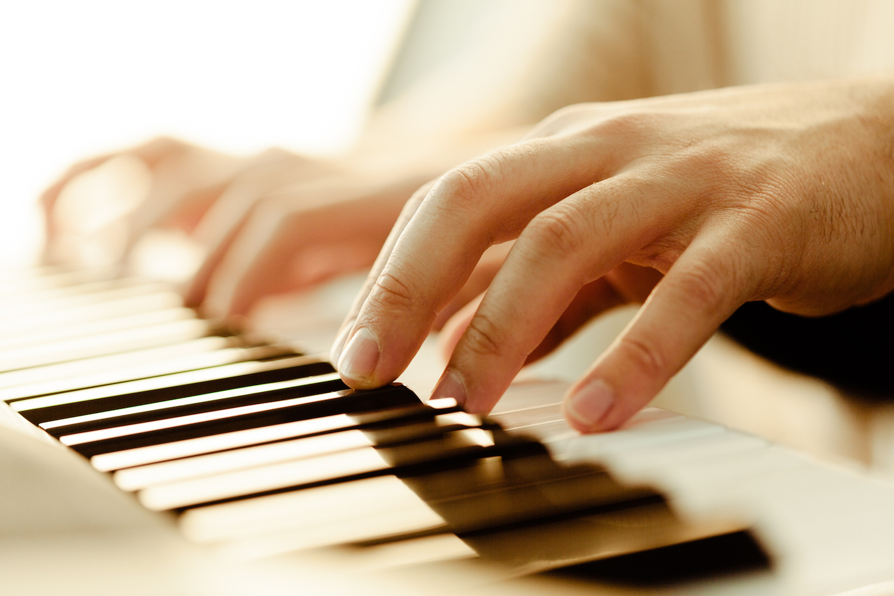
[INFO] depth reading for the black key at (258, 419): 231 millimetres
